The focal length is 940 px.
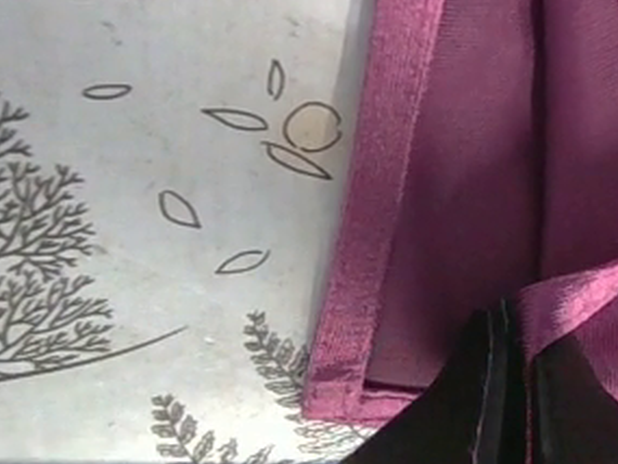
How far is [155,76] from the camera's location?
11.2 centimetres

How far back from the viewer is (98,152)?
116 millimetres

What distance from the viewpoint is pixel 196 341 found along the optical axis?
0.446ft

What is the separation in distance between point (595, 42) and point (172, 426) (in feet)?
0.27

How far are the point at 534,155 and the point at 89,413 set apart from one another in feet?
0.23

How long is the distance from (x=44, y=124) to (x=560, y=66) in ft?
0.21

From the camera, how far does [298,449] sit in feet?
0.51

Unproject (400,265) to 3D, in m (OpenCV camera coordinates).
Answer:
(0.014, 0.005, 0.136)

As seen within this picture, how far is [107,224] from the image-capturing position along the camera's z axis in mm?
122

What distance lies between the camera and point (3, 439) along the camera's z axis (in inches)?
5.40

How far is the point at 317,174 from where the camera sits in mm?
125

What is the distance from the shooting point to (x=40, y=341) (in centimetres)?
12.9

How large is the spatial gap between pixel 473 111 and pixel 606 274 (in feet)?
0.12

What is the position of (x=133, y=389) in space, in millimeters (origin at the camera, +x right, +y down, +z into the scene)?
(-23, 21, 138)

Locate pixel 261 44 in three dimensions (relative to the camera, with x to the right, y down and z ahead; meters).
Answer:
(-0.005, -0.022, 0.112)

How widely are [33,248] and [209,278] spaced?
0.071 feet

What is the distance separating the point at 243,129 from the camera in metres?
0.12

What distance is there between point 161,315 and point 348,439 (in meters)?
0.04
